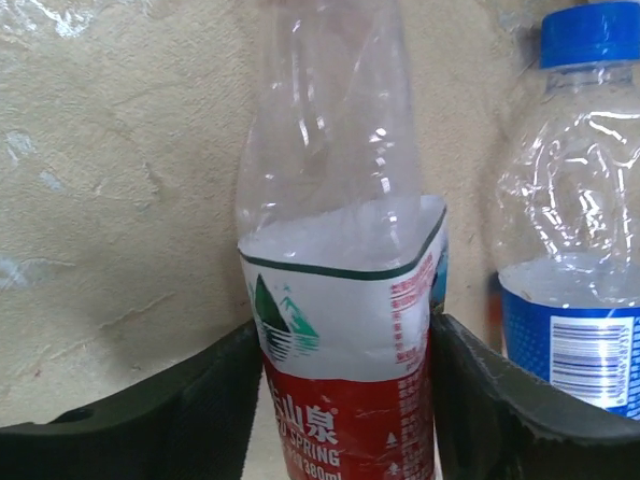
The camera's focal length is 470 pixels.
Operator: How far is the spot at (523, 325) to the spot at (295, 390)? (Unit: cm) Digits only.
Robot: 8.7
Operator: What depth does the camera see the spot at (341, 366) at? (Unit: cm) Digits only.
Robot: 11.1
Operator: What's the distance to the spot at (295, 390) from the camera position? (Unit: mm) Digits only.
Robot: 121
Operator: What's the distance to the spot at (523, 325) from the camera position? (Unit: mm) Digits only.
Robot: 157
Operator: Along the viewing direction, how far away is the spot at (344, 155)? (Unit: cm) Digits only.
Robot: 13.9
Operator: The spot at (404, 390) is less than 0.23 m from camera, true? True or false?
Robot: True
